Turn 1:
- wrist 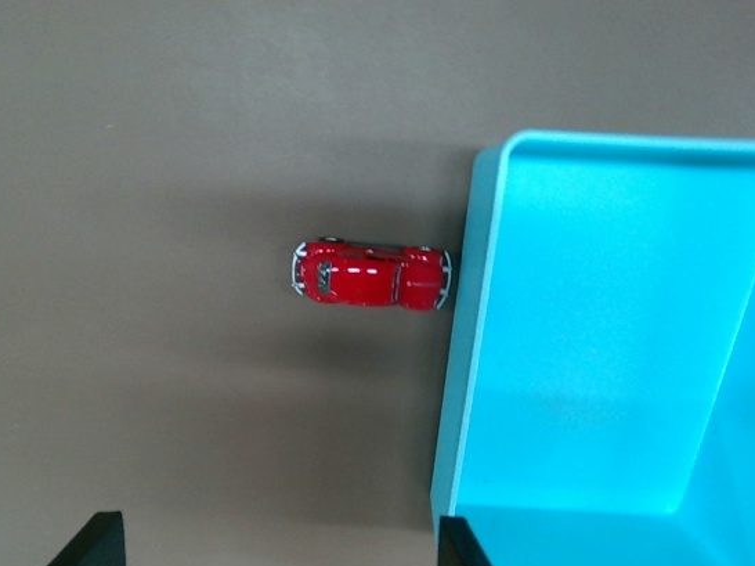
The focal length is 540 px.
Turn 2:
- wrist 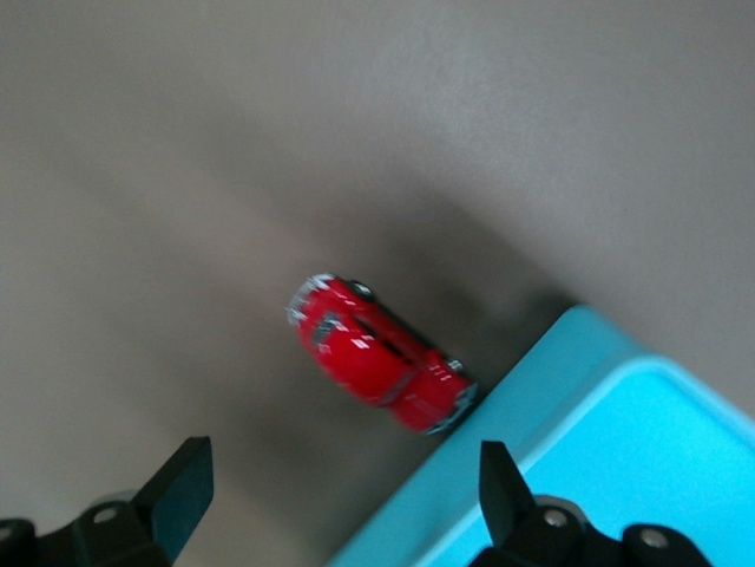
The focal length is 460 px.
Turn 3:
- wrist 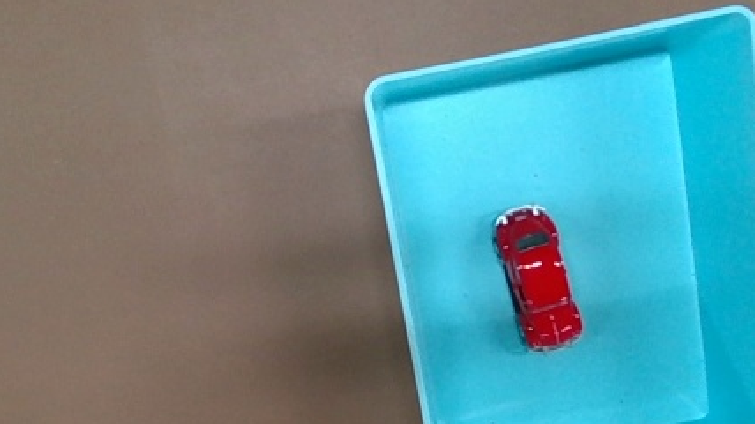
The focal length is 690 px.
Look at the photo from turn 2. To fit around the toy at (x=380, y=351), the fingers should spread 50 mm.
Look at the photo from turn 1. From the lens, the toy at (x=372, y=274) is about 371 mm away.
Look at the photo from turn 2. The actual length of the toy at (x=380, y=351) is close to 122 mm.
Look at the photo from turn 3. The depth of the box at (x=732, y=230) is 470 mm.
